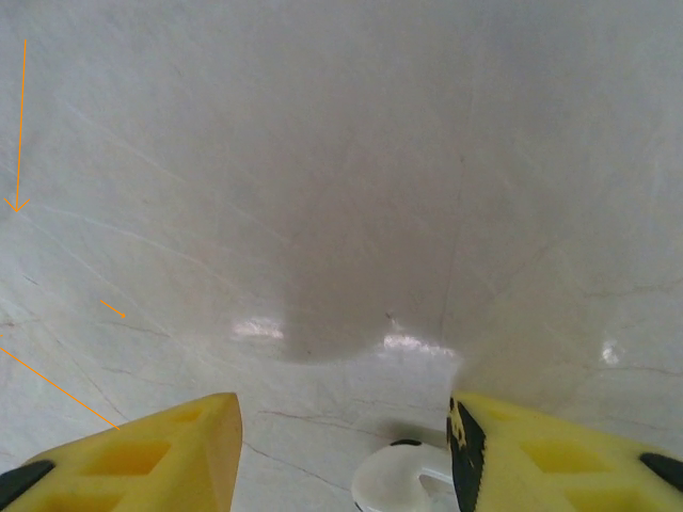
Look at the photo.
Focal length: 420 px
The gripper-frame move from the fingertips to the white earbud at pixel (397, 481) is 0.5 inches to the right, 0.8 inches down and 0.1 inches back.
